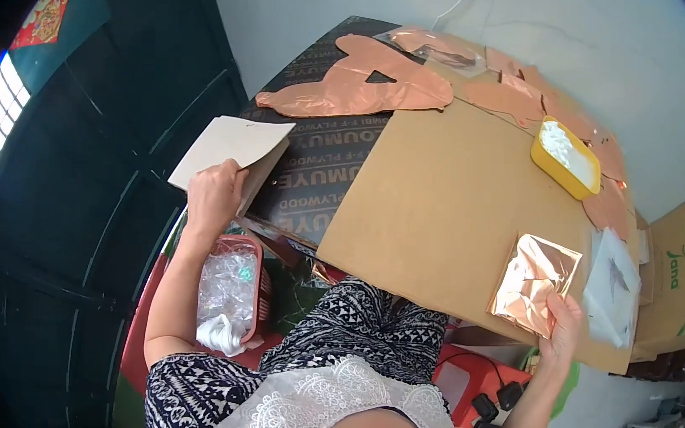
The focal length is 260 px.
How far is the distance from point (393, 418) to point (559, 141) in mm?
571

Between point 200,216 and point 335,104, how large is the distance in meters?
0.35

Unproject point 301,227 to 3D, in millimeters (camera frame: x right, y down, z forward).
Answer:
(-63, 21, 397)

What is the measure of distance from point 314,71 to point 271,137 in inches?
10.83

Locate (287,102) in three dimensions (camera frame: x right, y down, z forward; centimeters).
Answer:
(-12.0, -23.8, 50.6)

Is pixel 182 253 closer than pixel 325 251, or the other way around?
pixel 182 253

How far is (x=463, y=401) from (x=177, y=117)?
5.584ft

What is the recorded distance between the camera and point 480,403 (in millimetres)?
506

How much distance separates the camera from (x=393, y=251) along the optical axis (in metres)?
0.37

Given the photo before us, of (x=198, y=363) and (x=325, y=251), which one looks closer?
(x=198, y=363)

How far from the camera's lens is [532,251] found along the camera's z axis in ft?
0.99

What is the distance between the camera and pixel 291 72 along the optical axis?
0.56 meters

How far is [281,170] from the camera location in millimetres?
442

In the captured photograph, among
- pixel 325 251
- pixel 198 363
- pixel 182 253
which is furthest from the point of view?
pixel 325 251

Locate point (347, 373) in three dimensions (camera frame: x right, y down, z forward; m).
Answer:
(0.003, 0.187, 0.260)

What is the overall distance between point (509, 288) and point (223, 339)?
813 millimetres

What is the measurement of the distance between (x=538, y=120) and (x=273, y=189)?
0.64 m

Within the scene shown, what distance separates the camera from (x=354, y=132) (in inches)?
18.55

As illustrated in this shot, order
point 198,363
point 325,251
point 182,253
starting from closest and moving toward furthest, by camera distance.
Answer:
point 198,363 < point 182,253 < point 325,251

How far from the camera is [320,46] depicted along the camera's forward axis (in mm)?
614

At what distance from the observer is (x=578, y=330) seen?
22.1cm

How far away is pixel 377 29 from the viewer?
658 millimetres
